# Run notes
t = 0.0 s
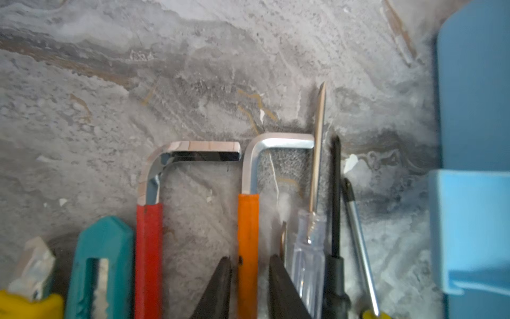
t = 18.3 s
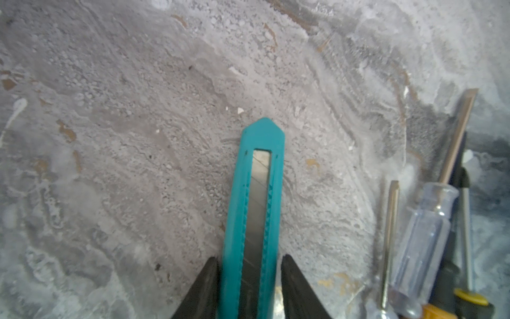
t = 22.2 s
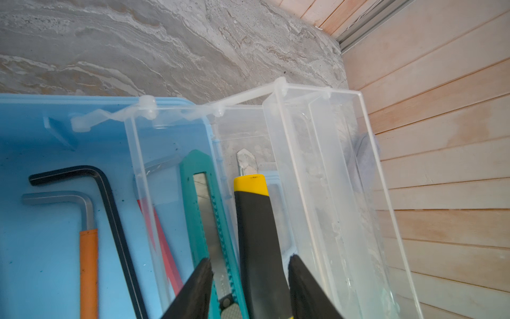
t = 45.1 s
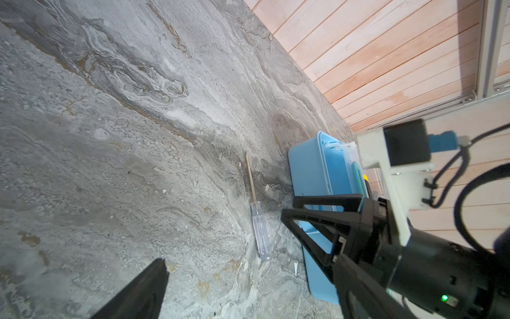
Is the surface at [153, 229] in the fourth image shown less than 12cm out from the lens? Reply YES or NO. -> NO.
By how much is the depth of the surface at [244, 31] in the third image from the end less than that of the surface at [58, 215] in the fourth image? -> 2.4cm.
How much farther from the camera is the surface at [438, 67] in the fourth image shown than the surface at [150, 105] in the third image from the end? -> 46.4cm.
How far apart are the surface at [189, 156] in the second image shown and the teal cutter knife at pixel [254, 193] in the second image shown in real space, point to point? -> 4.0cm.
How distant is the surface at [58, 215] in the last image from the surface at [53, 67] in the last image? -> 11.2cm.
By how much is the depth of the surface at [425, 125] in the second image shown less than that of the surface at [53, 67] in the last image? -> 2.6cm.
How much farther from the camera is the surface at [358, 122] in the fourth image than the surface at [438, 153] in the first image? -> 67.0cm.
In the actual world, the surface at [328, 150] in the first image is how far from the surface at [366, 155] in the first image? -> 2.7cm.
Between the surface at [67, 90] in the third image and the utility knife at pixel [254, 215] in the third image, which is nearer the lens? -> The utility knife at pixel [254, 215] in the third image.
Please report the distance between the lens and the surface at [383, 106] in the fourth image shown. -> 70.6cm.
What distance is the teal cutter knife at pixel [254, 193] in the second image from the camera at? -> 9.1cm.
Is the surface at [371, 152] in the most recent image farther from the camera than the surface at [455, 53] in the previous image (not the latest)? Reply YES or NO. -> NO.
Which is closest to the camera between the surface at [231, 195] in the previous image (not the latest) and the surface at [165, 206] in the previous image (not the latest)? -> The surface at [231, 195] in the previous image (not the latest).
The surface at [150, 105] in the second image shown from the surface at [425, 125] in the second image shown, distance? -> 17.4cm.
